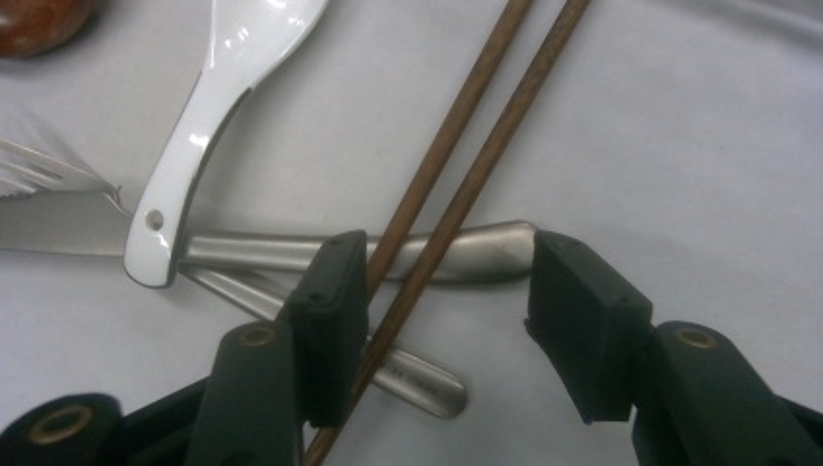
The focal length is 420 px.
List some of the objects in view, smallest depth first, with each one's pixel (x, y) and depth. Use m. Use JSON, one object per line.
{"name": "brown wooden chopstick", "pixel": [513, 113], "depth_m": 0.133}
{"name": "silver table knife", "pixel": [92, 222], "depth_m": 0.134}
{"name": "white ceramic spoon", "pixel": [249, 39], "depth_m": 0.137}
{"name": "brown wooden chopstick", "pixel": [495, 47], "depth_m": 0.137}
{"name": "silver metal fork", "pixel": [24, 169], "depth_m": 0.156}

